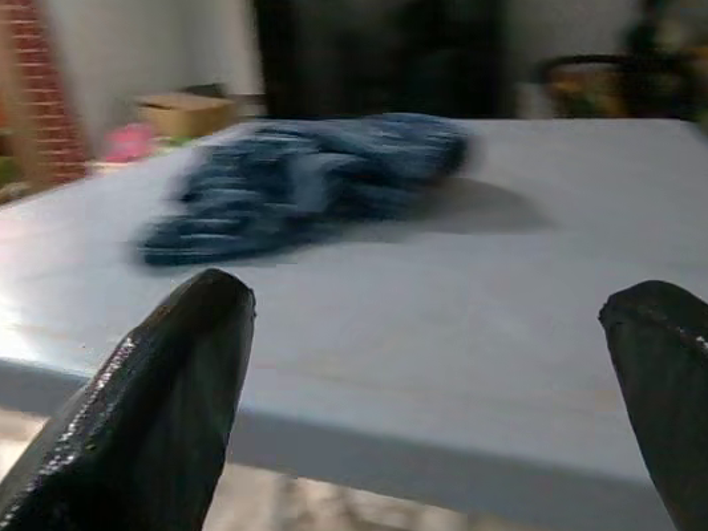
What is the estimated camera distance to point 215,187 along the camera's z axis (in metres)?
0.496

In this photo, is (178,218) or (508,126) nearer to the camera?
(178,218)

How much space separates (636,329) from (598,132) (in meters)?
0.898

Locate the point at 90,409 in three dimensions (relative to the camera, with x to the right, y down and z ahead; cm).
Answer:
(-3.0, 1.7, 6.3)

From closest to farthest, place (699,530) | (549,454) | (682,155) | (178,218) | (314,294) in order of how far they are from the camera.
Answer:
(699,530)
(549,454)
(314,294)
(178,218)
(682,155)

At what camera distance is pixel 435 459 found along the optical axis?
0.806 feet

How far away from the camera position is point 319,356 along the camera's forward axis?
316mm

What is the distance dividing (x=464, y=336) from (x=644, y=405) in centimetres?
24.4

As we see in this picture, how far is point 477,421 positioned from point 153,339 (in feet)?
0.717

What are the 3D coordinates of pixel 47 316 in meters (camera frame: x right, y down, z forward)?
(-0.209, 0.035, 0.379)

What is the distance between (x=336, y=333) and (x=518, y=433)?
0.128 metres

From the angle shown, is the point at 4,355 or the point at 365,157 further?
the point at 365,157

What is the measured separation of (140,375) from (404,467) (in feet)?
0.671

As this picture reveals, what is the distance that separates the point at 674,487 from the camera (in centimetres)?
7.7

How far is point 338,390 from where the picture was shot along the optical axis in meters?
0.287

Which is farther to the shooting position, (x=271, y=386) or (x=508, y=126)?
(x=508, y=126)

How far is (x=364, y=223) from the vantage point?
49.3 cm

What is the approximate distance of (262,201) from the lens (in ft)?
1.570

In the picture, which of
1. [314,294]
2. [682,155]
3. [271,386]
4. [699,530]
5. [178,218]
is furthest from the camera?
[682,155]

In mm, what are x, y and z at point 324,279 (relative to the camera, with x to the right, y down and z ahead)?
(-22, 10, 402)

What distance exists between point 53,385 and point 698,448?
1.100 ft

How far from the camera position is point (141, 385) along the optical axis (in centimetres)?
6.6

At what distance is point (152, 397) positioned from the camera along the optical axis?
66 mm
